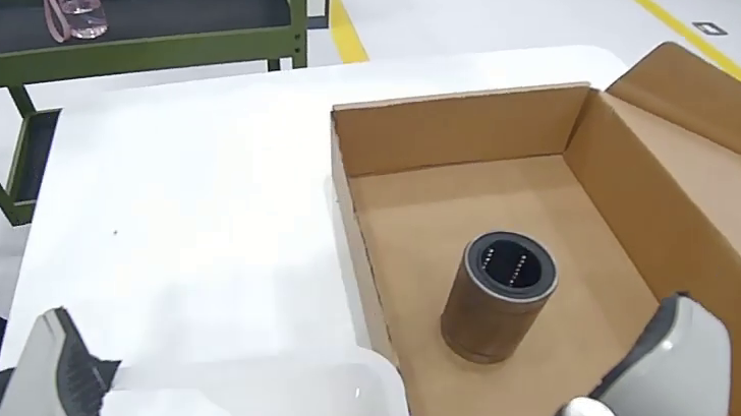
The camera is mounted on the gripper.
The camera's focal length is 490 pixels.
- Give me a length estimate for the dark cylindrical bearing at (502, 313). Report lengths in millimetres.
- 81 mm
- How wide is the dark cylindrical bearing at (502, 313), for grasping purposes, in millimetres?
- 47 mm
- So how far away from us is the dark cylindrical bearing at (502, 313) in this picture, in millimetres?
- 256 mm
